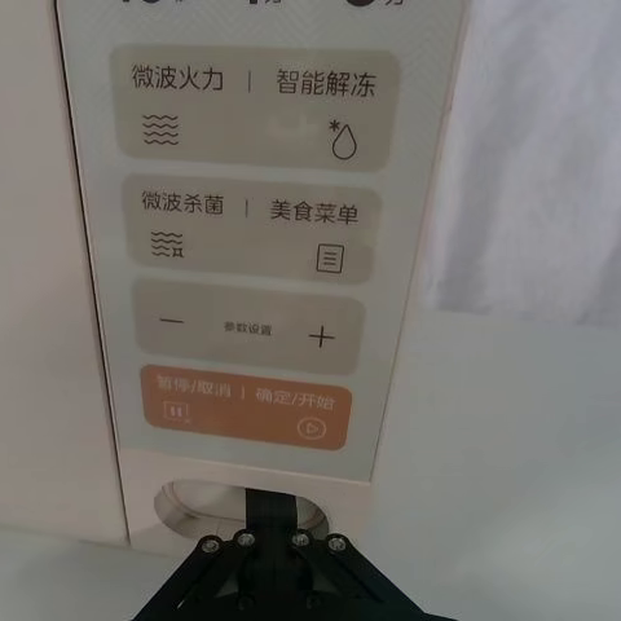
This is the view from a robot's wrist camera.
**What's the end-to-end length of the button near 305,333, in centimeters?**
5.7

